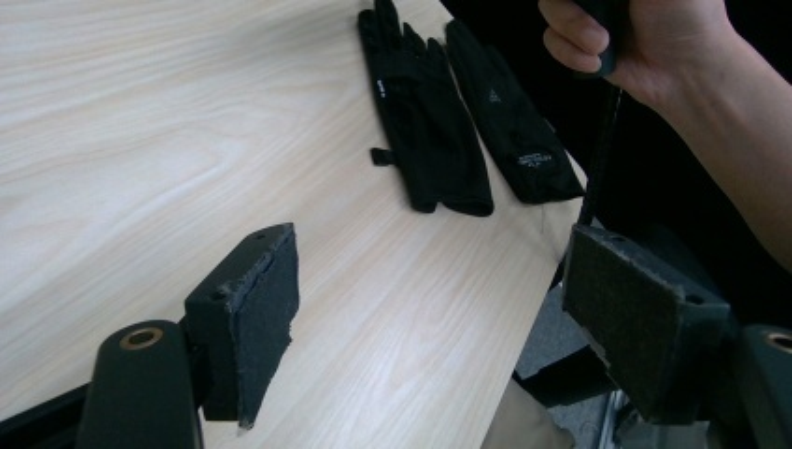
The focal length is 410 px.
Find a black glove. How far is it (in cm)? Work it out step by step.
Pixel: (520, 141)
Edge pixels: (449, 26), (557, 199)
Apparent size = √((557 - 449)² + (199 - 26)²) = 204 px
Physical size ≈ 21.0 cm
Distance from the camera = focal length × physical size / apparent size = 410 × 21.0 / 204 = 42.2 cm
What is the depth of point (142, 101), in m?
0.22
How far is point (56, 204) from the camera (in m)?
0.18
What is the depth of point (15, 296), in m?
0.16
